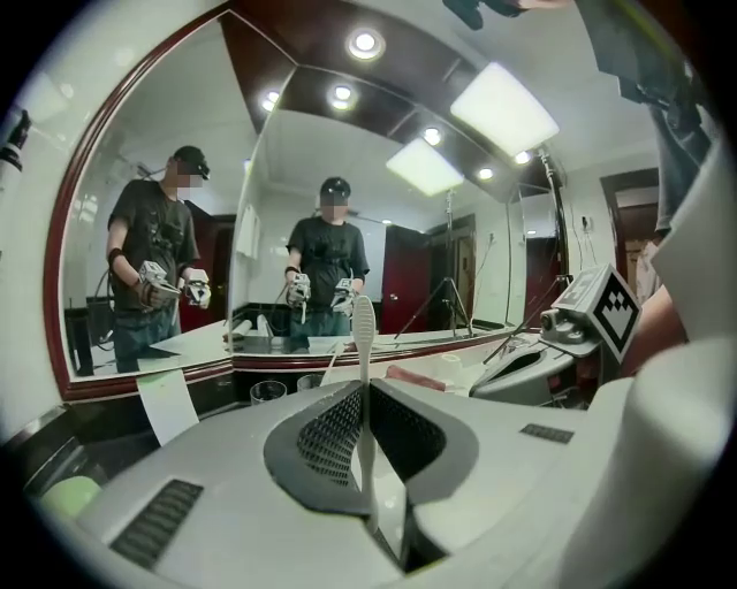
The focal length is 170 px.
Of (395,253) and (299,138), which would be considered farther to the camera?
(395,253)

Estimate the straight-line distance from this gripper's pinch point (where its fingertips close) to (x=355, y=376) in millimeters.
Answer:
397

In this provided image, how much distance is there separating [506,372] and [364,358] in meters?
0.178

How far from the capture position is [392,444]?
76 millimetres

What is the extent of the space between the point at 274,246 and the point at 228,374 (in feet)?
5.209

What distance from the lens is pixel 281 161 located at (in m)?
1.282

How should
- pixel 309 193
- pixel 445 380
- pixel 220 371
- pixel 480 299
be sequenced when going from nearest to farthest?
pixel 220 371 → pixel 445 380 → pixel 480 299 → pixel 309 193

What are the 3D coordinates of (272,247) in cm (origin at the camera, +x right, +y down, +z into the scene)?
(-93.5, -44.4, 163.2)

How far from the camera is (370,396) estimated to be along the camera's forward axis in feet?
0.324

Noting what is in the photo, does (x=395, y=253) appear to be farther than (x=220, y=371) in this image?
Yes

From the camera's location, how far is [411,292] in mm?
2115

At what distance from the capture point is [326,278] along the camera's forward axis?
1031 millimetres

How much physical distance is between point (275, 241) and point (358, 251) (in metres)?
1.040

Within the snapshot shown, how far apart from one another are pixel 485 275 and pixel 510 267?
0.830ft

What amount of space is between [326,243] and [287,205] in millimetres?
1069

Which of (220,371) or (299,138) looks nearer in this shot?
(220,371)

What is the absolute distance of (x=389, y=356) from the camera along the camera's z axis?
49.9 cm

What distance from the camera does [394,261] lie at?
202.4 cm

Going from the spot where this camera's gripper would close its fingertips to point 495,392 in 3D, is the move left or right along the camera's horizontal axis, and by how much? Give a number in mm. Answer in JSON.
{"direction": "right", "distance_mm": 111}

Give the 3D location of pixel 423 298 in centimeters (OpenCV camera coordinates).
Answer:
(78.0, 9.7, 219.8)

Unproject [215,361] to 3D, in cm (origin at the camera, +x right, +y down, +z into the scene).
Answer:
(-33.1, 15.9, 30.3)

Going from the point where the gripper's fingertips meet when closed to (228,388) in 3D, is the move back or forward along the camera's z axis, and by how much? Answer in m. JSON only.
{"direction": "forward", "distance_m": 0.212}

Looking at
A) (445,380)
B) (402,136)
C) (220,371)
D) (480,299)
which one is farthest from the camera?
(480,299)

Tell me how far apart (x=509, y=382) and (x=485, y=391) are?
0.94 inches

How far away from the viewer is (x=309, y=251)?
1.019 m

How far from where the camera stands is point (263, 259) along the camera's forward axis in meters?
1.595

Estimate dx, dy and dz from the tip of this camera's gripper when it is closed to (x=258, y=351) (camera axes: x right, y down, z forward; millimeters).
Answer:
(-489, 224, 591)
